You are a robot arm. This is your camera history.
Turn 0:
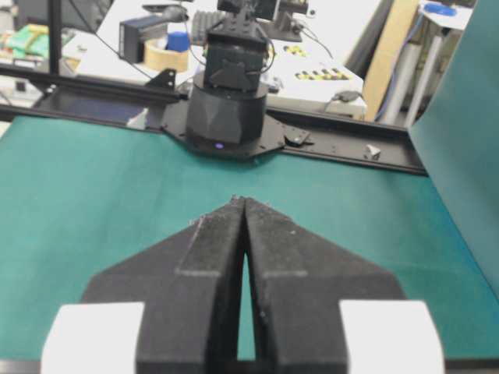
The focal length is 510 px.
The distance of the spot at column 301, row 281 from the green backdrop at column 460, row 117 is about 707 millimetres.
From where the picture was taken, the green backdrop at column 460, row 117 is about 711 millimetres away.
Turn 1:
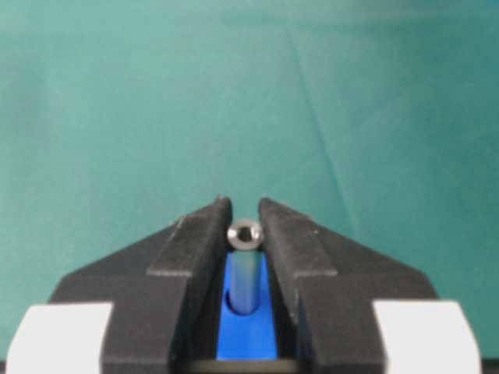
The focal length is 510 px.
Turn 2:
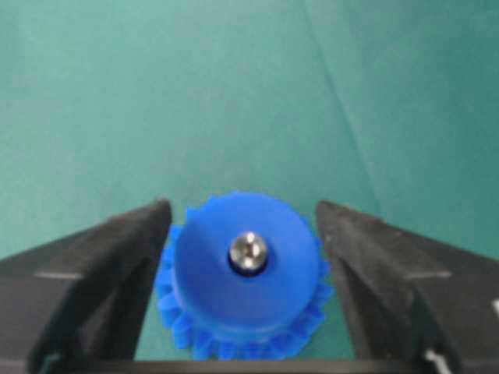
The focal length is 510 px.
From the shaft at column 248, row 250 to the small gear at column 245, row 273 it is 7 millimetres.
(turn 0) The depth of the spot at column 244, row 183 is 721 millimetres.
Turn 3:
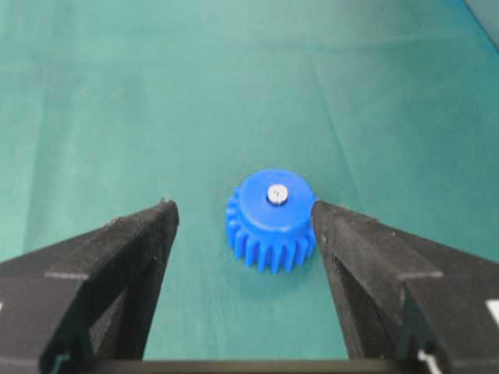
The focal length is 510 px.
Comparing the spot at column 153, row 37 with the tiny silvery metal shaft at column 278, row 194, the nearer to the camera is the tiny silvery metal shaft at column 278, row 194.
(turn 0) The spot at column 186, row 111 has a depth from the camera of 846 millimetres.
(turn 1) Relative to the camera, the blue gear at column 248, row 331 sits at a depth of 187 millimetres.
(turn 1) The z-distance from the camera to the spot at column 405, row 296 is 78 millimetres.
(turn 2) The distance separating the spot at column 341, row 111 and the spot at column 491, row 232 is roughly 90 millimetres.
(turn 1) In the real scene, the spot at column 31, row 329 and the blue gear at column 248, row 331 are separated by 125 millimetres, point to point.
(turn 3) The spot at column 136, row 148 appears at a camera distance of 402 millimetres.
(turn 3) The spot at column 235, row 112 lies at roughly 429 millimetres from the camera.
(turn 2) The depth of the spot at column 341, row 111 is 254 millimetres.
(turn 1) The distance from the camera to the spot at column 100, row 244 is 246 millimetres.
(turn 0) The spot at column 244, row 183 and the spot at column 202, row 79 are 166 millimetres apart.
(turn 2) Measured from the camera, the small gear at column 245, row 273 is 162 millimetres away.
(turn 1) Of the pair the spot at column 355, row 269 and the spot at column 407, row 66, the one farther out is the spot at column 407, row 66.
